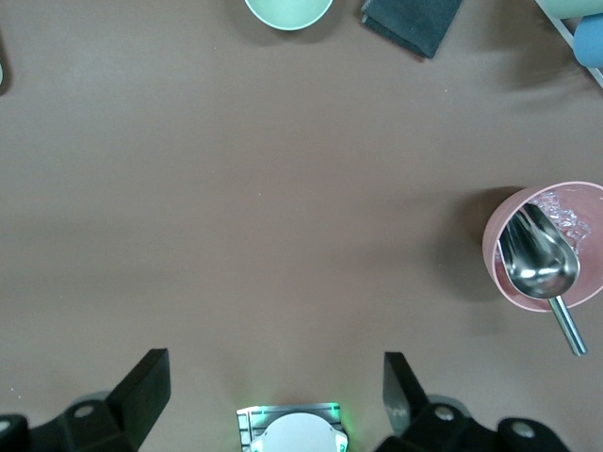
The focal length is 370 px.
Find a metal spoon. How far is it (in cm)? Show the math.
Position in the image: (541, 261)
Opposite edges: (533, 297), (577, 260)
Size in pixels = sqrt((577 - 533)**2 + (297 - 260)**2) = 57 px
Real size ~ 8.0 cm
Depth = focal length * real size / size in pixels = 370 * 8.0 / 57 = 51.9 cm
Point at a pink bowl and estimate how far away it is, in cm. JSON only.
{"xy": [580, 197], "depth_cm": 53.4}
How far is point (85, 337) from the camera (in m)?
0.62
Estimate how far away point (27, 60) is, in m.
0.49
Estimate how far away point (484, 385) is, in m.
0.69
